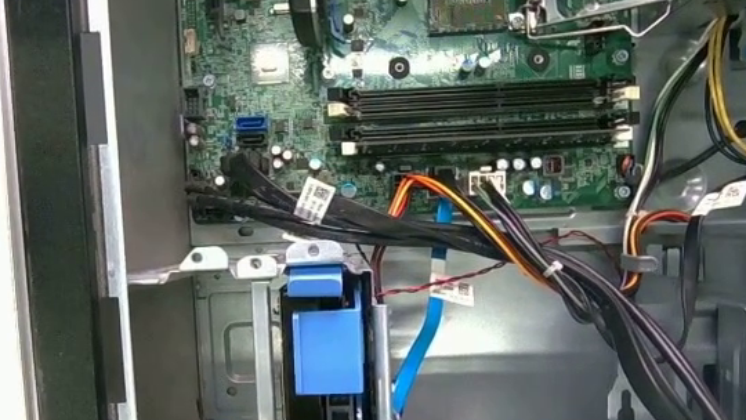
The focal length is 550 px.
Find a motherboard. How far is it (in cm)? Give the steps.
Location: (361, 60)
Opposite edges: (183, 71), (632, 71)
Apparent size = 632 - 183 = 449 px
Physical size: about 24.8 cm
Depth = focal length * physical size / apparent size = 550 * 24.8 / 449 = 30.4 cm
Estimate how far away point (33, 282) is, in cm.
15.7
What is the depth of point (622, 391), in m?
0.27
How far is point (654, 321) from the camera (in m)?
0.23
